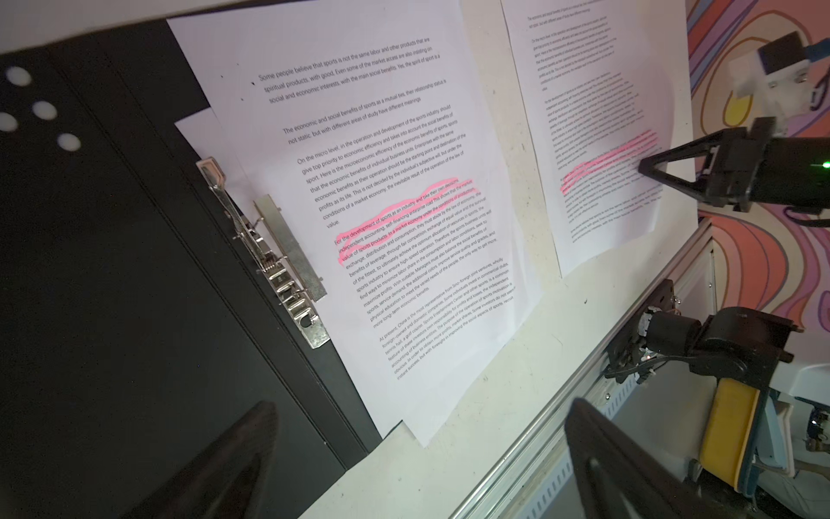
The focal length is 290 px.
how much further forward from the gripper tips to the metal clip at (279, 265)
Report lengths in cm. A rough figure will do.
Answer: Still 11 centimeters.
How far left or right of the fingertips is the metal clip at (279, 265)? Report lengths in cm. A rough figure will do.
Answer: About 9 centimeters to the left, I think.
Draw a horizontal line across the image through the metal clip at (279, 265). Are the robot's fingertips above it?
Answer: No.
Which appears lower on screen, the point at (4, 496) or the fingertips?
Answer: The point at (4, 496) is lower in the picture.
